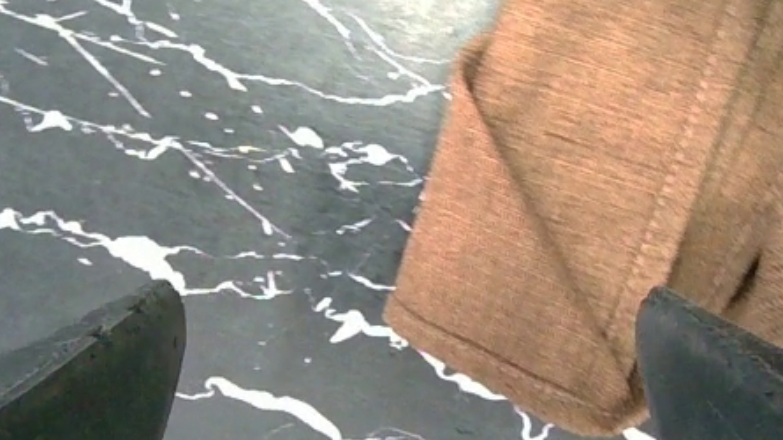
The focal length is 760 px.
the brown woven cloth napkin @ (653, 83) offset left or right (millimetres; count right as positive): +66
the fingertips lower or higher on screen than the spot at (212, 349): higher
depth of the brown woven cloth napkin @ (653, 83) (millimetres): 205
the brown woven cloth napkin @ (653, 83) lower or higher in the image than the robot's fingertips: higher
